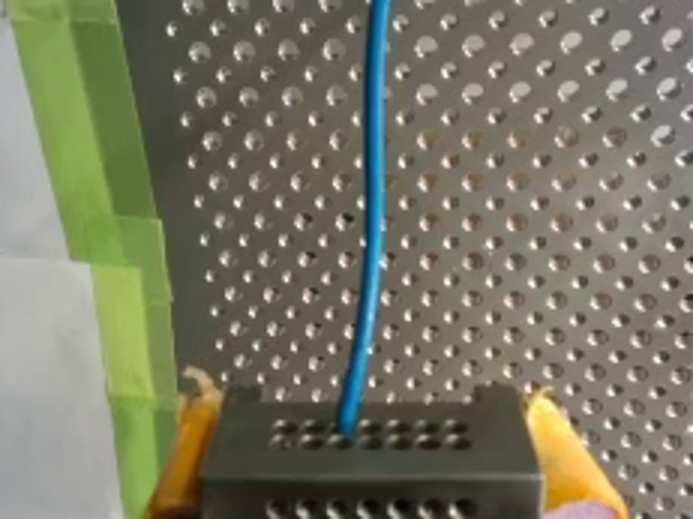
Tell me: the spot at [97, 436] or the spot at [28, 82], which is nearer the camera?
The spot at [28, 82].
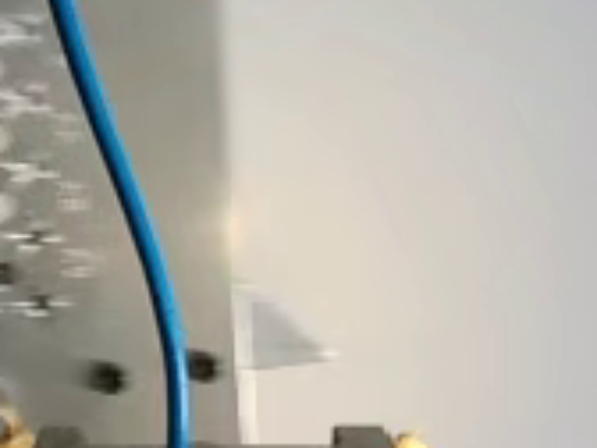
Tell me: the spot at [520, 69] or the spot at [8, 122], which is nearer the camera?
The spot at [8, 122].
